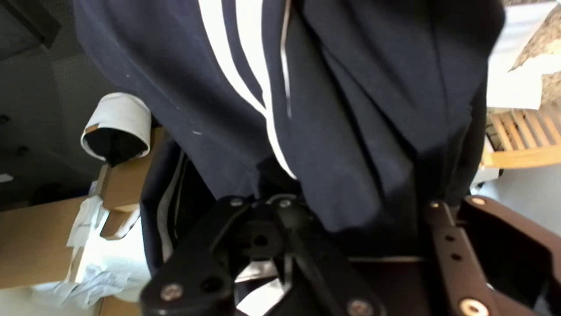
**For the spot at pixel (299, 202) and the spot at pixel (306, 271), which is farther from the camera? Reply in plain English.**
Measured from the camera, the farther of the spot at pixel (299, 202) and the spot at pixel (306, 271) is the spot at pixel (299, 202).

**what depth is the spot at pixel (383, 104) at
Reply in plain English.**
The estimated depth of the spot at pixel (383, 104) from the camera is 10.2 cm.

**Report the point-to-point distance between the spot at pixel (300, 62) and the spot at pixel (307, 278). Reply in plain English.**
From the spot at pixel (300, 62) to the spot at pixel (307, 278) it is 6.2 cm.

